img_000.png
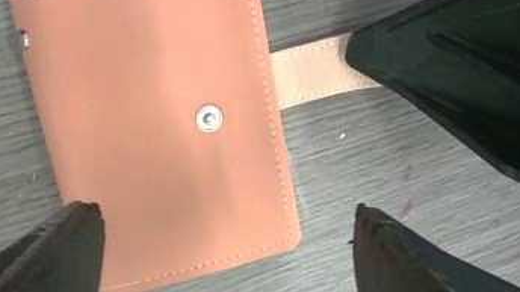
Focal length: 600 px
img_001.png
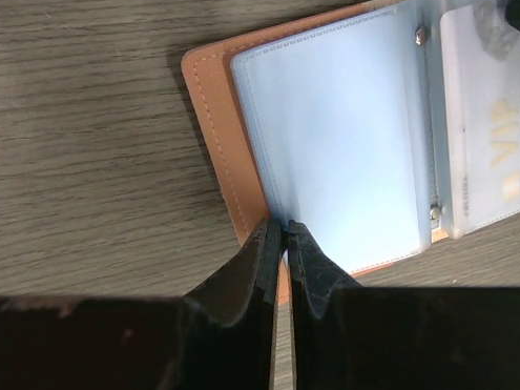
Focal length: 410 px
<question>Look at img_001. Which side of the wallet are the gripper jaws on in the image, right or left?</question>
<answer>left</answer>
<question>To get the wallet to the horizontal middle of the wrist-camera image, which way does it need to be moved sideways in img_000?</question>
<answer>right</answer>
